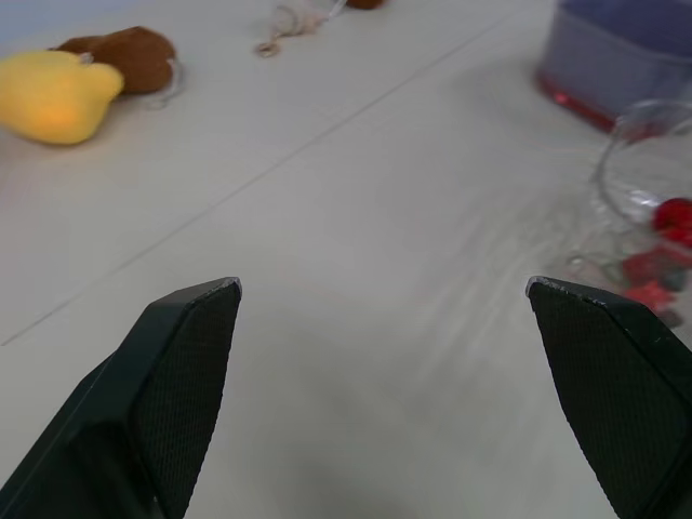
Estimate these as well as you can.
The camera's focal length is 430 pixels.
The camera sees pixel column 72, row 410 at a depth of 6 centimeters.
From the lens, pixel column 184, row 373 is about 7 centimeters away.
The distance from pixel column 72, row 410 to pixel column 471, row 295 is 22 centimeters.
Of the pair pixel column 439, row 50 and pixel column 360, row 328, the one farther out is pixel column 439, row 50.
The distance between the lens and pixel column 427, row 353 is 22 centimeters.
